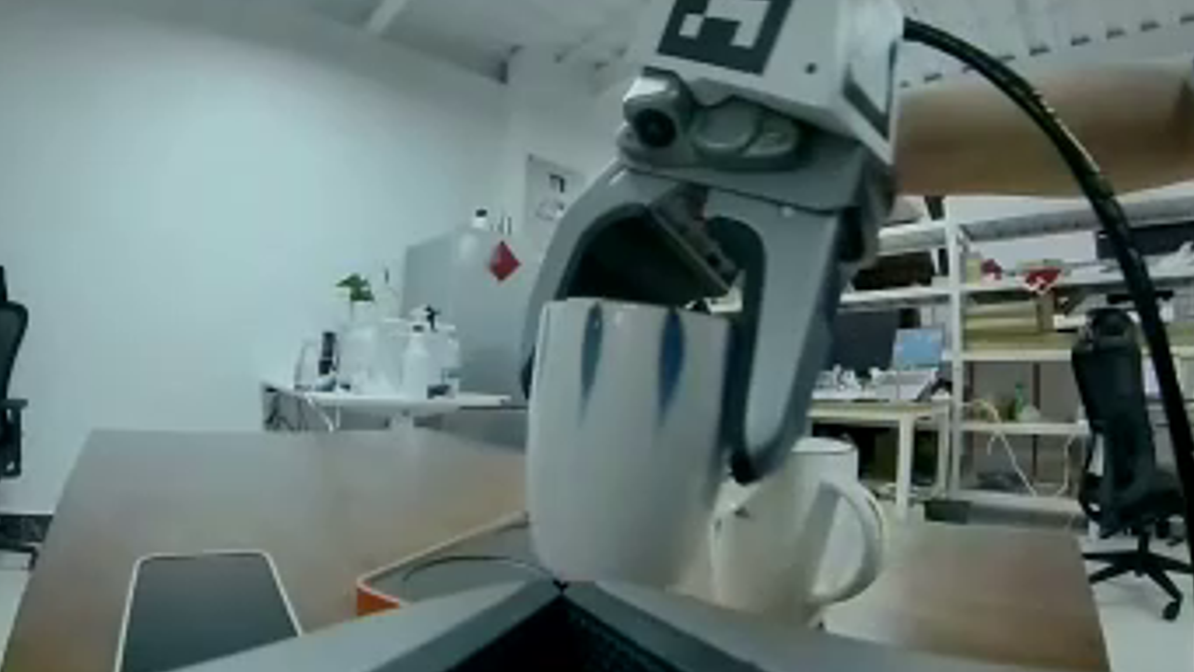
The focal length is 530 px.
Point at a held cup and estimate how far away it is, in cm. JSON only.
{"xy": [642, 442], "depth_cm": 15.4}
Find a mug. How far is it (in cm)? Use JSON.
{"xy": [810, 530], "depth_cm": 22.2}
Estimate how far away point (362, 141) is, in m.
2.805
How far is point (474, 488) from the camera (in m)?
0.571
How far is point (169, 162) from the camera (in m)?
2.197
